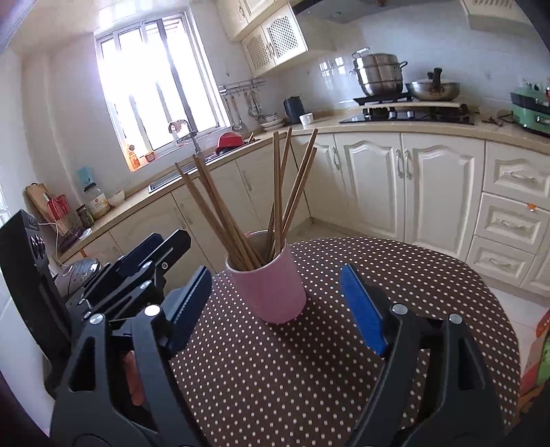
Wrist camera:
In terms of distance to the camera, between the cup located at <271, 292> and point <251, 216> the larger belongs to point <251, 216>.
Straight-line distance, point <251, 257> to point <327, 328>: 5.4in.
From the lens, point <251, 257> is about 10.5in away.
From the lens, point <327, 328> is about 9.2in away.
